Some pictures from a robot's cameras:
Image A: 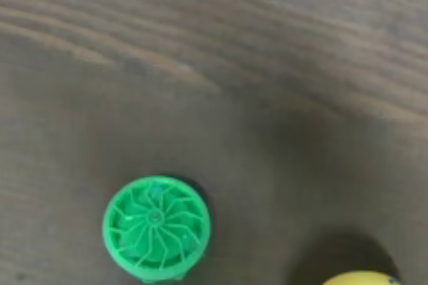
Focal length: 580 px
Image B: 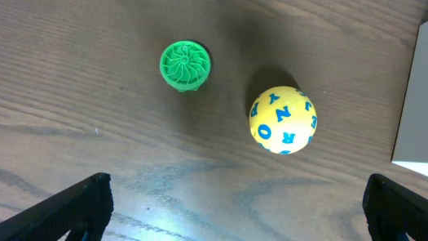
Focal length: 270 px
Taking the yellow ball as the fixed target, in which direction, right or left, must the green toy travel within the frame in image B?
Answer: right
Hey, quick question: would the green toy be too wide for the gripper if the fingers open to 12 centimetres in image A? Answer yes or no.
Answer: No
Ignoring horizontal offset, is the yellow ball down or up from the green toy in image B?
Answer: down
